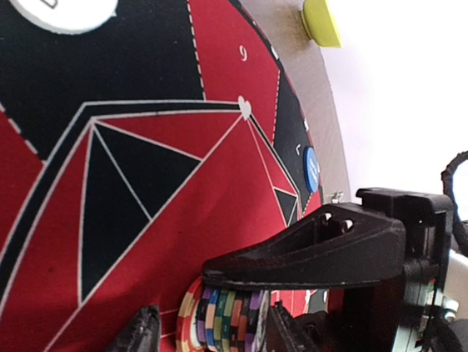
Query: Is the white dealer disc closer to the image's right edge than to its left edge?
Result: No.
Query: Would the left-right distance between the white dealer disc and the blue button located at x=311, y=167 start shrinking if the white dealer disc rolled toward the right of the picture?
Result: Yes.
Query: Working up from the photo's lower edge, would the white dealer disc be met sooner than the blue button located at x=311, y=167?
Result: No.
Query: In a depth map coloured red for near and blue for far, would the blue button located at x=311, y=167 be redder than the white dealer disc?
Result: No.
